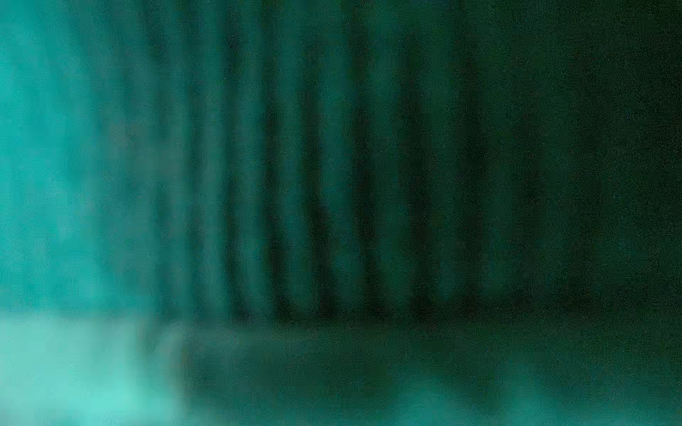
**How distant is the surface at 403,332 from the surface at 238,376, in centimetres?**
about 2.0 centimetres

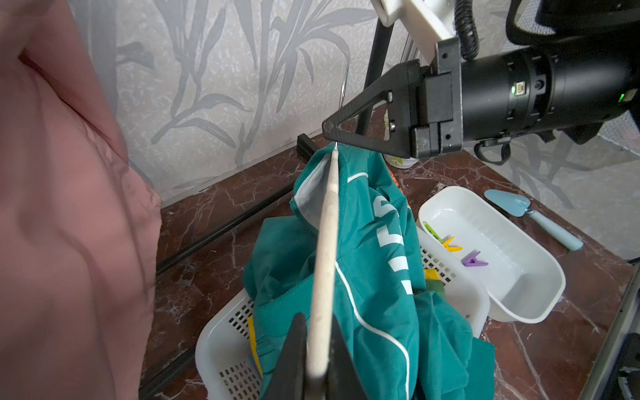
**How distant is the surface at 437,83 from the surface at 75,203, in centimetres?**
about 35.1 centimetres

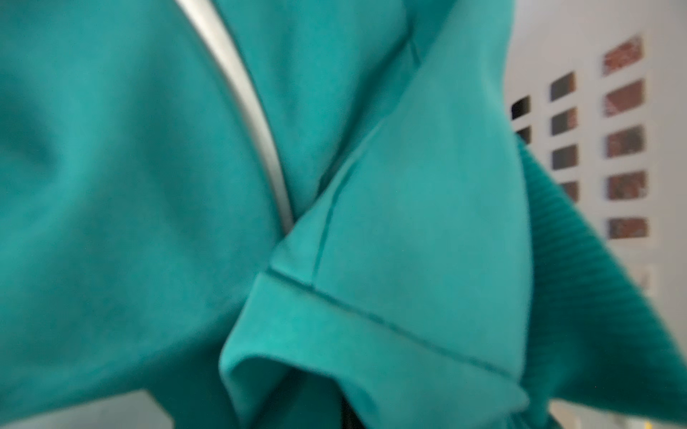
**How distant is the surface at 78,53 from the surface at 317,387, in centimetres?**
about 9.6 centimetres

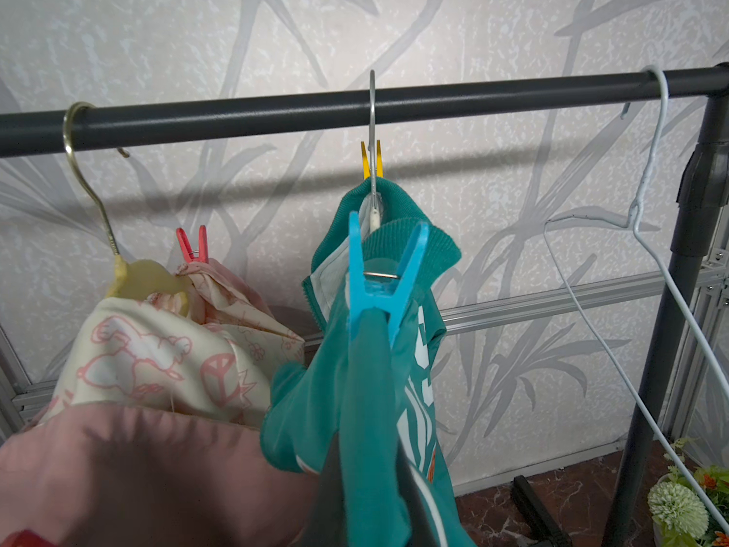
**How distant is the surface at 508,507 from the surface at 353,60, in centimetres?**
about 78.7 centimetres

